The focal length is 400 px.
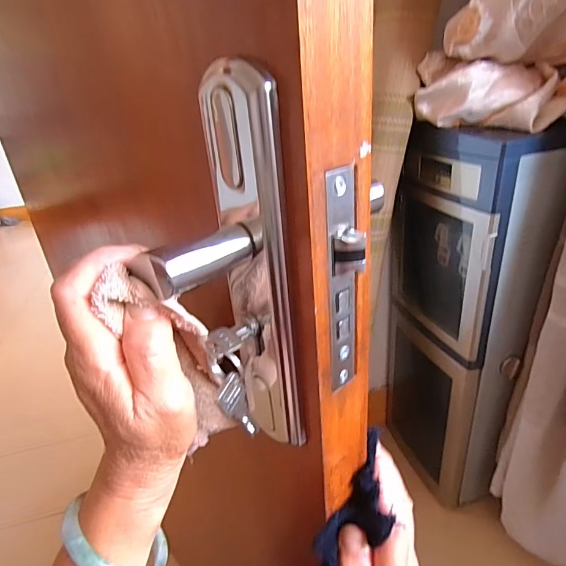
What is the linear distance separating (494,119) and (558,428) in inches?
23.47

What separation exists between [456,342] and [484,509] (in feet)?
1.624

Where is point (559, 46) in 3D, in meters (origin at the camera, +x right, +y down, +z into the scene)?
(0.441, -0.377, 0.640)

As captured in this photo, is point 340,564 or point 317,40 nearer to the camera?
point 317,40

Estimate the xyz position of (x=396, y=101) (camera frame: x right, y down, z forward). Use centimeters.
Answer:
(21.1, -33.8, 74.5)

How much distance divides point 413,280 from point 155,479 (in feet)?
2.937

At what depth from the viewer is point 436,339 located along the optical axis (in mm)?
910

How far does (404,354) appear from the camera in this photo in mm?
1190

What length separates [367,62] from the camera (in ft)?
0.553

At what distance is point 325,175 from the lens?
0.174 metres

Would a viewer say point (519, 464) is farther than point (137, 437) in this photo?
Yes

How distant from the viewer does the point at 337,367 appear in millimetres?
227

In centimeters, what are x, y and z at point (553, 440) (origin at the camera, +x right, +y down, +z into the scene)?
(53.0, 31.0, 79.8)

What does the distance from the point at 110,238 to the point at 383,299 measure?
29.13 inches

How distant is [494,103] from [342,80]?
643mm

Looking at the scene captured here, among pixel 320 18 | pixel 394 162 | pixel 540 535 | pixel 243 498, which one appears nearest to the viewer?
pixel 320 18

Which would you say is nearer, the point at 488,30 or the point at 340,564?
the point at 340,564

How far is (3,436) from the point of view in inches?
64.33

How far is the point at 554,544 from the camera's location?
2.817ft

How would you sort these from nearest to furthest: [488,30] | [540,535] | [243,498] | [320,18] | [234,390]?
[320,18]
[234,390]
[488,30]
[540,535]
[243,498]

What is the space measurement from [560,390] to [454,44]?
0.640 m

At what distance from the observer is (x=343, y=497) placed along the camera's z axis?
0.918ft

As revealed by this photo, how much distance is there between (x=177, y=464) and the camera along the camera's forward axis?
230 millimetres
